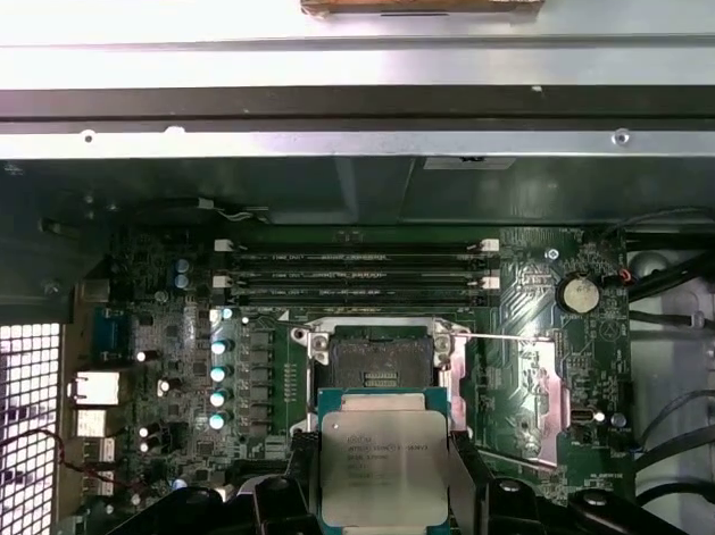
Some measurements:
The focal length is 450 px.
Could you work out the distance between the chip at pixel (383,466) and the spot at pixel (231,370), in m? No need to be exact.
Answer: 0.14 m
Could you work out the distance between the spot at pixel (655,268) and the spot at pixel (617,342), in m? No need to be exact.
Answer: 0.06 m
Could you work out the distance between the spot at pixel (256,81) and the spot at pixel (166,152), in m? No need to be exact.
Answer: 0.03 m
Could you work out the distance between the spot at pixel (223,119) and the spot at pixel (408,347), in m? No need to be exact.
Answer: 0.17 m
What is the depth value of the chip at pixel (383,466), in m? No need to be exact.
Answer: 0.15 m
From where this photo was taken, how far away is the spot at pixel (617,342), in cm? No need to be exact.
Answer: 26 cm
